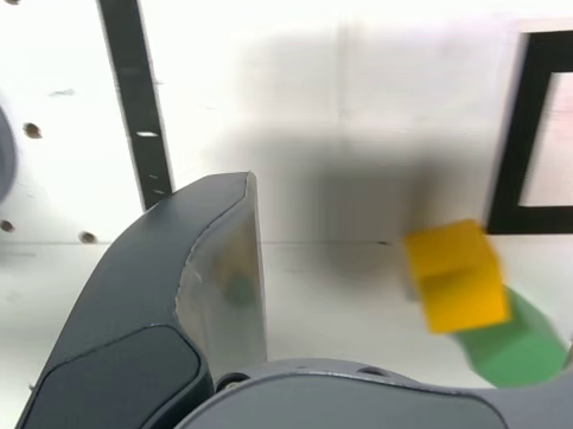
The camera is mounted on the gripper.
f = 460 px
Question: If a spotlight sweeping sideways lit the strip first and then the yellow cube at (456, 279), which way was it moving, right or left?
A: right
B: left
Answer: A: right

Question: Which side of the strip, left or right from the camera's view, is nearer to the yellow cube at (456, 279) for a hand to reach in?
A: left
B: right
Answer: B: right

